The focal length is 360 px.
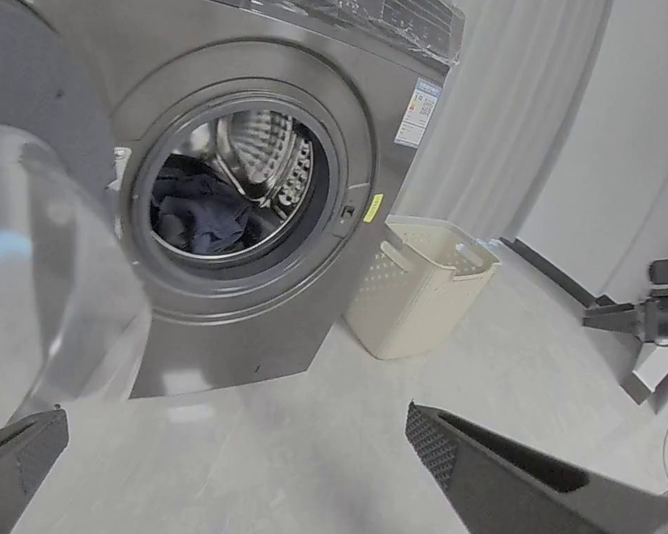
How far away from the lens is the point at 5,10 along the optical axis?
0.342 feet

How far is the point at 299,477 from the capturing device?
2.228 feet

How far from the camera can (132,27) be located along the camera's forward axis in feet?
0.895

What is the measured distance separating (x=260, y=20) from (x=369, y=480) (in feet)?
2.768

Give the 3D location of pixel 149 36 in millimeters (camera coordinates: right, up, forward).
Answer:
(-176, 237, 289)

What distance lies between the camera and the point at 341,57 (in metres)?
0.429

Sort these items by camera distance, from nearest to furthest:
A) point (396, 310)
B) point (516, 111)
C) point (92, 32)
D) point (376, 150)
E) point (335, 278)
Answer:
point (92, 32)
point (376, 150)
point (335, 278)
point (396, 310)
point (516, 111)

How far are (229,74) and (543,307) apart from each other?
2087mm

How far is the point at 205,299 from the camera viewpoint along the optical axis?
0.565 meters

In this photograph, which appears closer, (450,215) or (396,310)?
(396,310)

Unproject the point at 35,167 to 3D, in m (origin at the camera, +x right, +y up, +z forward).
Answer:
(-0.184, 0.061, 0.169)

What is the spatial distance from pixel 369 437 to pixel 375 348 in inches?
11.26

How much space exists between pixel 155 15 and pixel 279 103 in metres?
0.186

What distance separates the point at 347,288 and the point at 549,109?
1949mm

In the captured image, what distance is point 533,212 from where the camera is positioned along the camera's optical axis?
97.79 inches

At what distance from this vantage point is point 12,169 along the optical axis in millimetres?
150

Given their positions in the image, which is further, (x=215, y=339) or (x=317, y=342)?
(x=317, y=342)

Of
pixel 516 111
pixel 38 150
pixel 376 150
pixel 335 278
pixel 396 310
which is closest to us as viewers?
pixel 38 150

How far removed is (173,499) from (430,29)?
86.0cm

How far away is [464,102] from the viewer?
1.465 meters

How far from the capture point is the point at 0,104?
0.131m

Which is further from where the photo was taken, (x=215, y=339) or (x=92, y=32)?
(x=215, y=339)

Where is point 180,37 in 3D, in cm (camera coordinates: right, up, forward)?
(-14.9, 24.1, 30.7)
